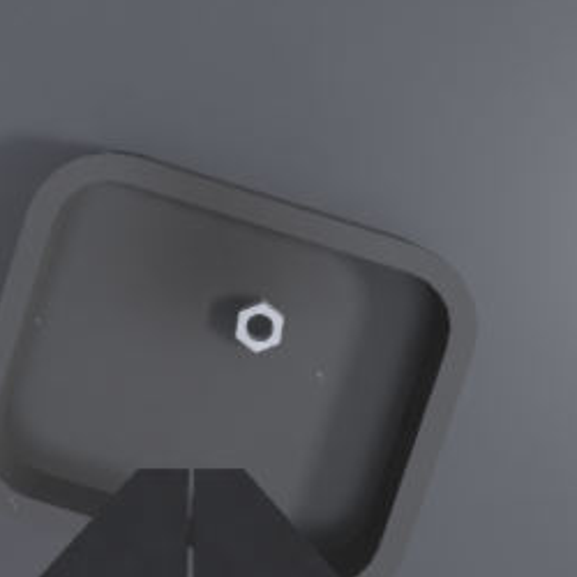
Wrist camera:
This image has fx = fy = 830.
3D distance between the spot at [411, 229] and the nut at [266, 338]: 0.041 m
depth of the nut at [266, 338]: 0.188 m
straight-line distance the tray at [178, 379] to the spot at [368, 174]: 0.063 m
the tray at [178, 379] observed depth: 0.192 m
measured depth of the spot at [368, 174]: 0.189 m
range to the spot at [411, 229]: 0.193 m
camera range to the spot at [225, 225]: 0.186 m
